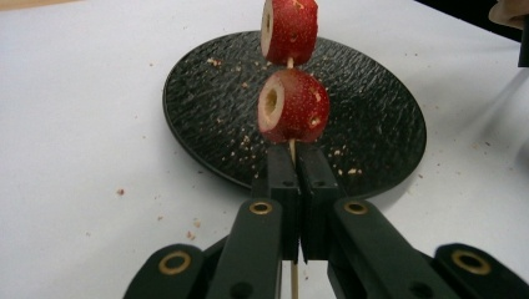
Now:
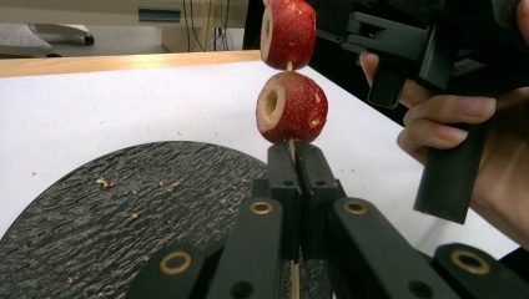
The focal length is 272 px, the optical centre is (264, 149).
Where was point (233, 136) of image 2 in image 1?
hidden
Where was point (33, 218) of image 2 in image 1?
[176, 82]
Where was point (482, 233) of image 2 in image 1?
out of view
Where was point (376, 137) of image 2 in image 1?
[432, 28]
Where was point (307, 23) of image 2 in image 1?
moved
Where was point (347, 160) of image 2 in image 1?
[408, 47]
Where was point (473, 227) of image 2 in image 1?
out of view
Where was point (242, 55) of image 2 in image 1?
out of view
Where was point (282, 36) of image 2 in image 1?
moved
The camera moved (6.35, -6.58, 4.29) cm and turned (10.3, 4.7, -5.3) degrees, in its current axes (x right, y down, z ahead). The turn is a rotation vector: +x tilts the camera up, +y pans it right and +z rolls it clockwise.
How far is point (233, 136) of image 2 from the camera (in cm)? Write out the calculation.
Same point in image 1: hidden, so can't triangulate
Depth by eye ≈ 32.6 cm
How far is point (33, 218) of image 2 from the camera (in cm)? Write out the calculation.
Same point in image 1: (176, 82)
Lens distortion: small
Corrected for the turn = (176, 82) rotated by (-10.3, -4.7, 5.3) degrees = (158, 122)
Parallax in x = 158 − 33 = 125 px
Pixels from centre = 158 − 264 = -106 px
Depth = (focal length × move right − pixels from centre × move ahead) ÷ parallax = (272 × 6.35 − (-106) × 4.29) ÷ 125 = (1727.2 − (-454.74)) ÷ 125 = 2181.94 ÷ 125 = 17.5 cm
